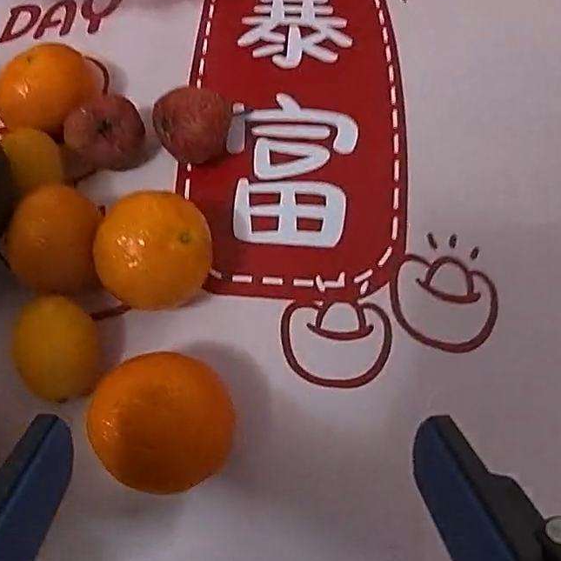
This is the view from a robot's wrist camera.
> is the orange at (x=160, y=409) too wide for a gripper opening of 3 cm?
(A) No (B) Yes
B
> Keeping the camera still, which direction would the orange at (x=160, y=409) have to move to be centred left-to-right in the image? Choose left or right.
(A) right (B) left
A
